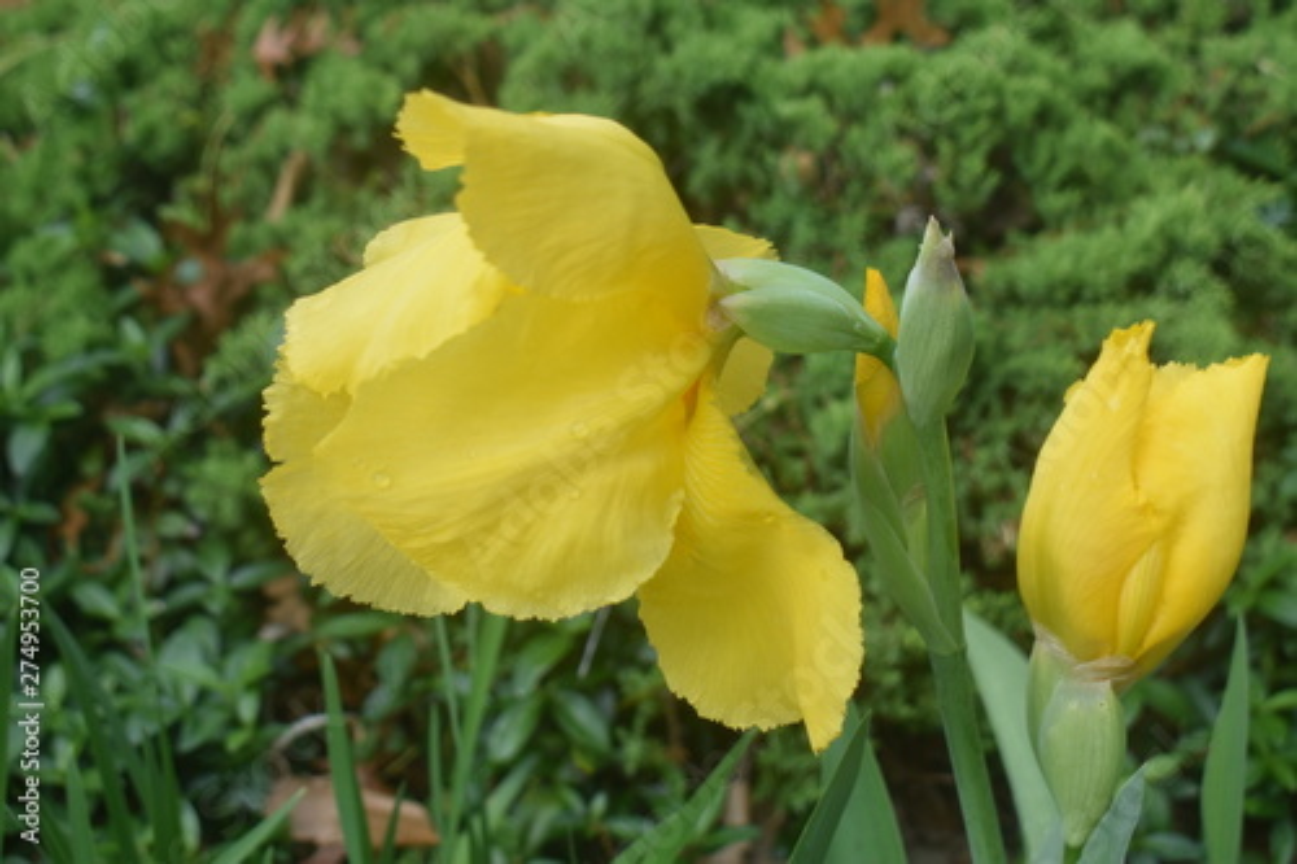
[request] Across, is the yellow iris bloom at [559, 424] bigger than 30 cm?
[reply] nope
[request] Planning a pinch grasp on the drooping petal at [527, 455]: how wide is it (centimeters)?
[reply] 6.3 cm
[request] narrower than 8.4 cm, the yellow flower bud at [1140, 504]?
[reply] yep
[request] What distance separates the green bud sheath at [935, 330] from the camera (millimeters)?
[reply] 416 mm
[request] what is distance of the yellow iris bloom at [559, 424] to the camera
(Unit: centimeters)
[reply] 39.5 cm
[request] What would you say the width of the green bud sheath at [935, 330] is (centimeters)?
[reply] 1.2 cm
